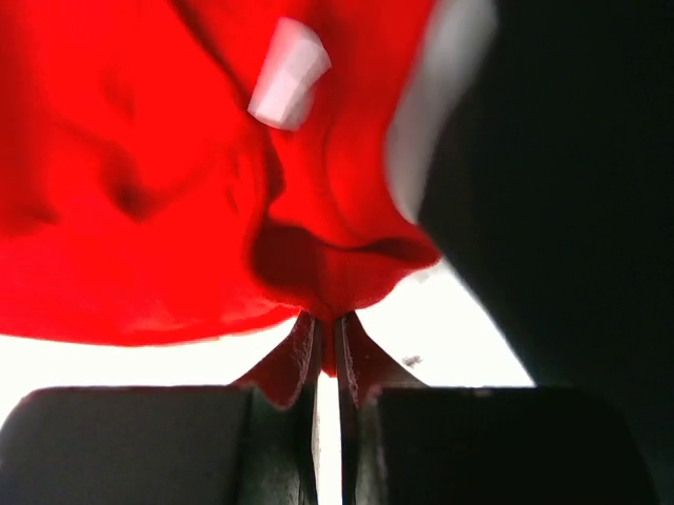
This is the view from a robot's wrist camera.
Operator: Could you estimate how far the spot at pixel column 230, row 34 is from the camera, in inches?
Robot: 4.9 in
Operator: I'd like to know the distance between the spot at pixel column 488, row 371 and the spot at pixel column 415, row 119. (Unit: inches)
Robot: 4.6 in
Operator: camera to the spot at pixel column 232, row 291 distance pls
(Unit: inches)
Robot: 7.0 in
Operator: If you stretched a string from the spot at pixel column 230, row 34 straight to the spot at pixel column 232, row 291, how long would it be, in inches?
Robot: 3.9 in
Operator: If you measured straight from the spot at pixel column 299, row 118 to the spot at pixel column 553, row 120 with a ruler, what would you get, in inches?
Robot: 3.1 in
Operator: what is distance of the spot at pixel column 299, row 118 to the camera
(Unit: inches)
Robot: 5.3 in
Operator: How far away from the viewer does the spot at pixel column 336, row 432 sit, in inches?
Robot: 9.2 in
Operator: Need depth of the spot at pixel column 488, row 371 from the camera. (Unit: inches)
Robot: 7.2 in
